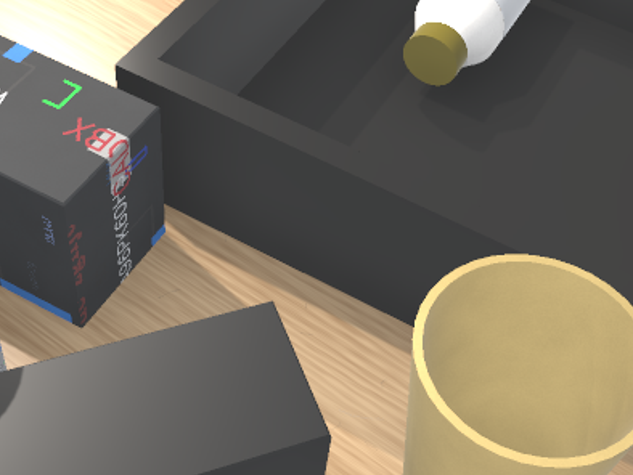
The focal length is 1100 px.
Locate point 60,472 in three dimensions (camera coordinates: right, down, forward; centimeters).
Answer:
(-7.8, 7.2, 33.9)

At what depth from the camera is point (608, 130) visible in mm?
563

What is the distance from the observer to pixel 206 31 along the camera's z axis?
495 mm

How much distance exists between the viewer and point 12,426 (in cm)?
34.8

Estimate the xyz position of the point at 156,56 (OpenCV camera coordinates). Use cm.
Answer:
(-6.8, -7.7, 46.5)

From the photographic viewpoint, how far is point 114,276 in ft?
1.547

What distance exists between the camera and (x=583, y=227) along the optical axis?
20.44 inches

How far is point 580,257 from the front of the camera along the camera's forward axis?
0.413 m

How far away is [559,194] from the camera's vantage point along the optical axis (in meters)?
0.531

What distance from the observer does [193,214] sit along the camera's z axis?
19.90 inches

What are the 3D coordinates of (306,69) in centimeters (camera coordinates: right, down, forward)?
(-0.5, -8.8, 57.4)

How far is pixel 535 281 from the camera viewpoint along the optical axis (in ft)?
1.198
